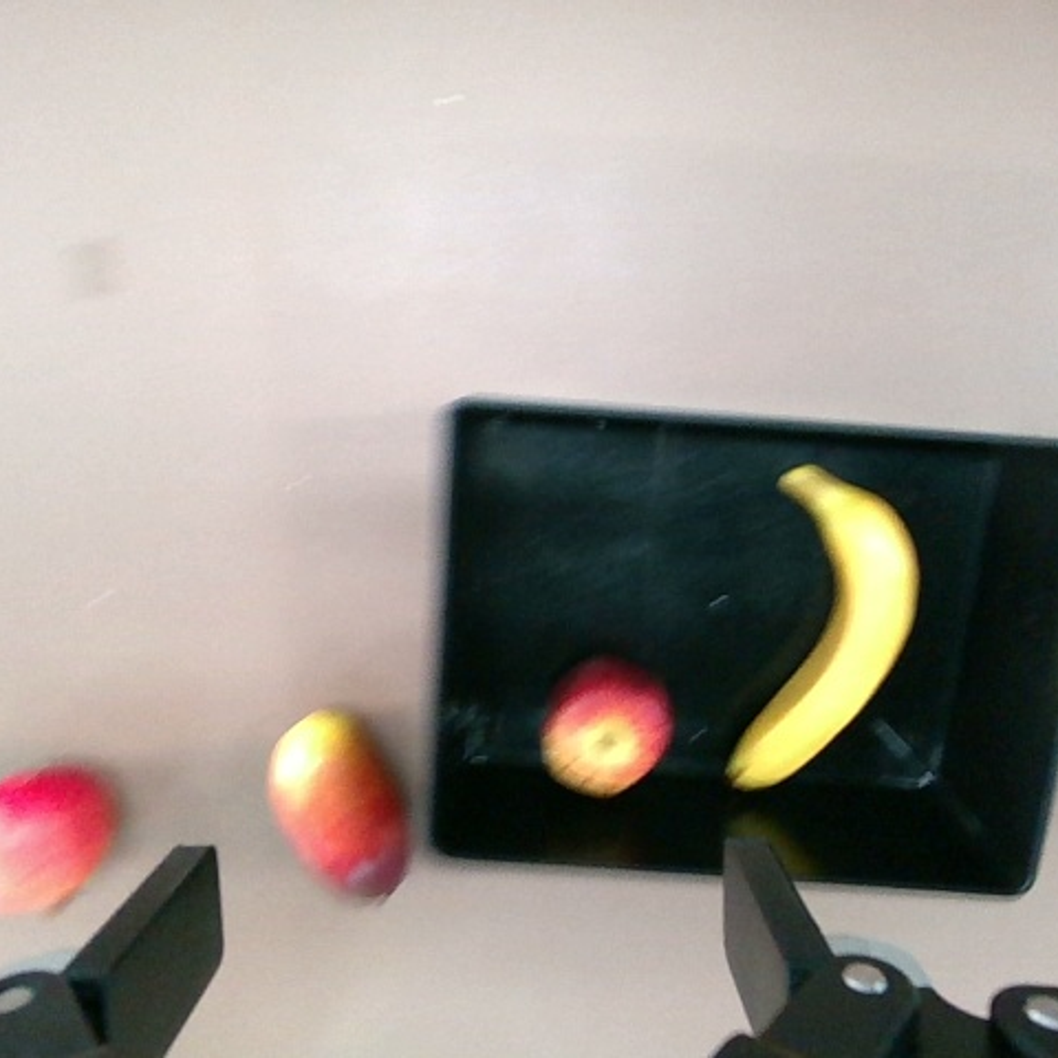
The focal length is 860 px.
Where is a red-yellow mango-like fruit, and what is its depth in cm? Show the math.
Position in the image: (336, 799)
Endpoints: (294, 725), (389, 894)
Apparent size = sqrt((389 - 294)**2 + (894 - 725)**2) = 194 px
Physical size ~ 11.6 cm
Distance = focal length * physical size / apparent size = 860 * 11.6 / 194 = 51.4 cm
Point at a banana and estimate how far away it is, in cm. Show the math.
Position in the image: (865, 534)
Endpoints: (808, 762), (857, 488)
Apparent size = sqrt((857 - 808)**2 + (762 - 488)**2) = 278 px
Physical size ~ 16.0 cm
Distance = focal length * physical size / apparent size = 860 * 16.0 / 278 = 49.5 cm
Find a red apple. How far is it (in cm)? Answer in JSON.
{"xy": [31, 838], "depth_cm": 47.8}
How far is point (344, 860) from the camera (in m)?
0.492
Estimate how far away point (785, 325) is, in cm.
47.6
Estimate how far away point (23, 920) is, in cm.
56.7
